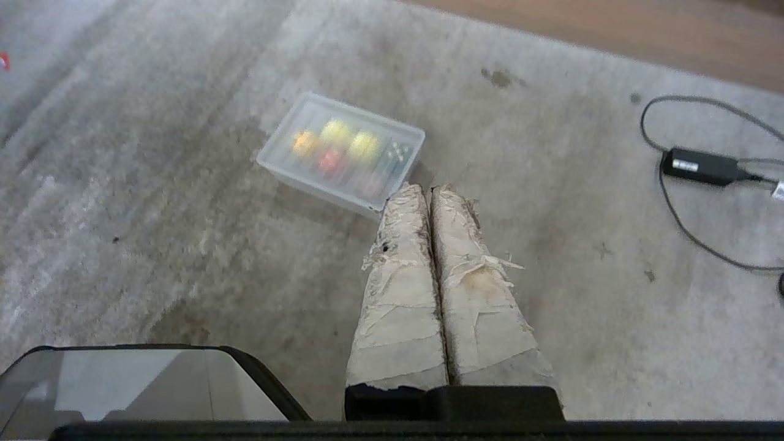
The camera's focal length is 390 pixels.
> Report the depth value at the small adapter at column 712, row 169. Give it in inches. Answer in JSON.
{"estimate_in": 27}
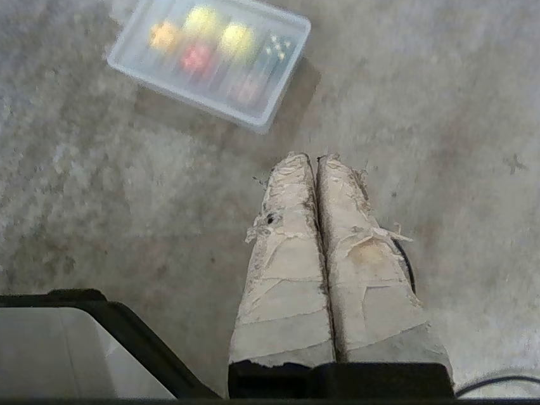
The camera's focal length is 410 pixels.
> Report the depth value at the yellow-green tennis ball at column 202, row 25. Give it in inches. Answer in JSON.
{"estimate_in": 25}
